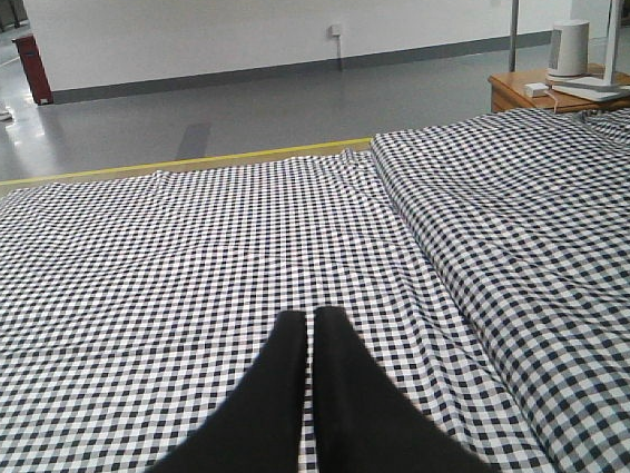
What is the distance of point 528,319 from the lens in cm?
69.6

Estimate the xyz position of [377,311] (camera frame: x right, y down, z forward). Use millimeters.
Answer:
(98, 115, 861)

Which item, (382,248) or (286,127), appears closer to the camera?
(382,248)

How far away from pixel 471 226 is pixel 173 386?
53.0cm

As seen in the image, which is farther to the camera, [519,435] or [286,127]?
[286,127]

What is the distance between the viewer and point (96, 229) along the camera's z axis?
4.039ft

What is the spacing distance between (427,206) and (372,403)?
971mm

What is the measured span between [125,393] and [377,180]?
74.9 centimetres

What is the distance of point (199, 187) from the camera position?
1391 millimetres

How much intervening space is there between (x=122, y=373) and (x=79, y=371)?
70 mm

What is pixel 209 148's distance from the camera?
3.255 meters

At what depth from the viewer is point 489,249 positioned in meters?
0.849

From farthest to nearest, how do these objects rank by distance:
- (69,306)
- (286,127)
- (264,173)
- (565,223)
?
(286,127), (264,173), (69,306), (565,223)

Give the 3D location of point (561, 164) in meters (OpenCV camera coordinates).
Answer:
(0.479, -0.141, 1.074)

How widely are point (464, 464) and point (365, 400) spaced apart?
1.9 cm

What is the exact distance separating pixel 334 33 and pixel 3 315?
410.9cm

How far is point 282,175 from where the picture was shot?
1.395 m

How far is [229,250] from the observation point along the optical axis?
1078 mm

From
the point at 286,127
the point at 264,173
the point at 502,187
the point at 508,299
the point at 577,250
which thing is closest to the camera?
the point at 508,299

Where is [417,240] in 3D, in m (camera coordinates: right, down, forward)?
(0.189, 0.008, 1.013)

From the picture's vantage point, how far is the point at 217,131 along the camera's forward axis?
3515 millimetres

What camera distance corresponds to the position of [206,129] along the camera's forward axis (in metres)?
3.590

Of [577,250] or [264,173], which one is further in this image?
[264,173]
